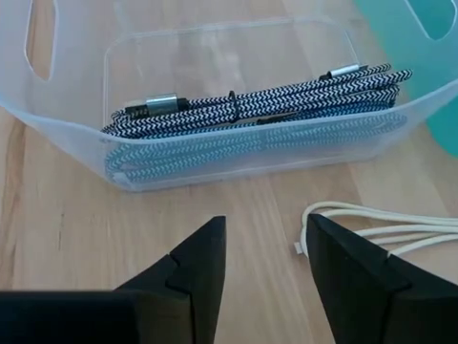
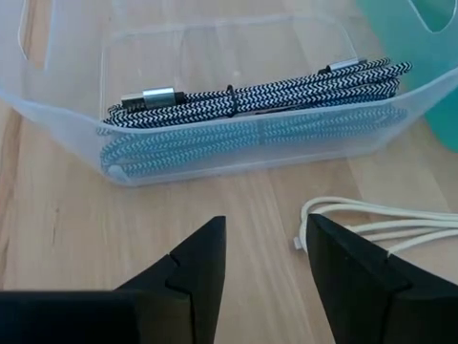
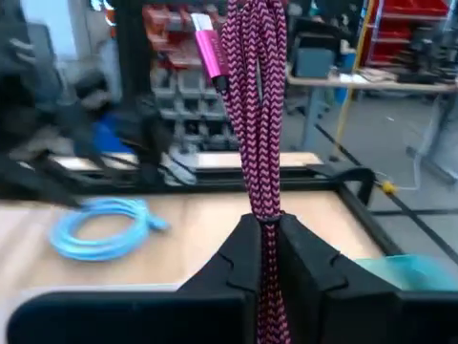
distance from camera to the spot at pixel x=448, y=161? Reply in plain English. The scene depth at the spot at pixel x=448, y=161 is 293.2 cm.
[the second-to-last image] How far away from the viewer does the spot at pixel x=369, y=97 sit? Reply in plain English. The spot at pixel x=369, y=97 lies at roughly 16.8 cm from the camera.
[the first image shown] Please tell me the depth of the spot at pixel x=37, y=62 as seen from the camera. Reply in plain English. From where the picture was taken, the spot at pixel x=37, y=62 is about 21.5 cm away.
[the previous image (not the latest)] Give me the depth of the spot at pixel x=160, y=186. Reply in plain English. The distance from the camera to the spot at pixel x=160, y=186 is 17.3 cm.
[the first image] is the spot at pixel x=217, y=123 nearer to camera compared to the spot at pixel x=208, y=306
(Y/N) N
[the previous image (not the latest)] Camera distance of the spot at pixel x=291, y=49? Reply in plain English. Along the camera's viewing axis, the spot at pixel x=291, y=49 is 22.0 cm out.
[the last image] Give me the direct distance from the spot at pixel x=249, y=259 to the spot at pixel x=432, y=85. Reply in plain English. The actual distance between the spot at pixel x=249, y=259 and the spot at pixel x=432, y=85 is close to 259.7 cm.
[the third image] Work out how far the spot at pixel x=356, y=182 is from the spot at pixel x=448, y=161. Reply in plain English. In the real scene, the spot at pixel x=356, y=182 and the spot at pixel x=448, y=161 are separated by 298.5 cm, point to point.
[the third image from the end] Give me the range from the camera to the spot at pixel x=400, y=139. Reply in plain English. In camera coordinates, the spot at pixel x=400, y=139 has a depth of 18.9 cm.
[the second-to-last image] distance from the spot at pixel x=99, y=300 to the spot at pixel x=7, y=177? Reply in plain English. distance from the spot at pixel x=99, y=300 to the spot at pixel x=7, y=177 is roughly 17.8 cm
